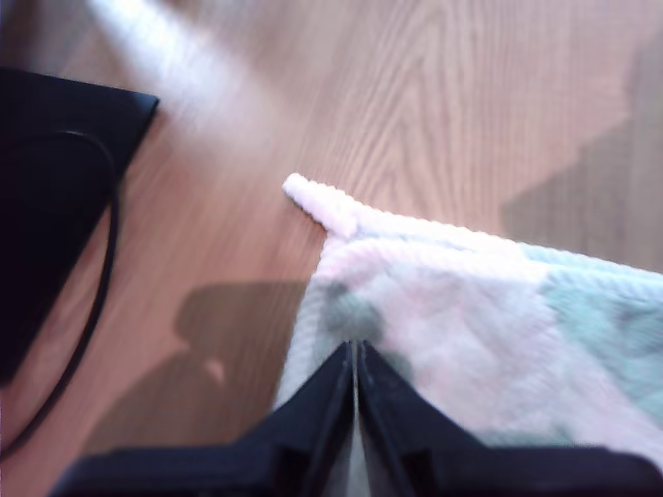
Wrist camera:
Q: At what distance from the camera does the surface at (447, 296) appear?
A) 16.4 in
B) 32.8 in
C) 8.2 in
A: C) 8.2 in
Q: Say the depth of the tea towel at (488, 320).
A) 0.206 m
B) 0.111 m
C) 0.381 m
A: A) 0.206 m
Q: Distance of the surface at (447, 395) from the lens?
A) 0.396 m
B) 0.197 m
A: B) 0.197 m
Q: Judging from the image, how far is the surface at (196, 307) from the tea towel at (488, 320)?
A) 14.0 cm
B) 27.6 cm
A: A) 14.0 cm
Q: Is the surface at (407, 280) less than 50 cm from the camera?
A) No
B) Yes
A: B) Yes
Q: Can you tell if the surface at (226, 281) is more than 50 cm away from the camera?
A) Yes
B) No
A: B) No
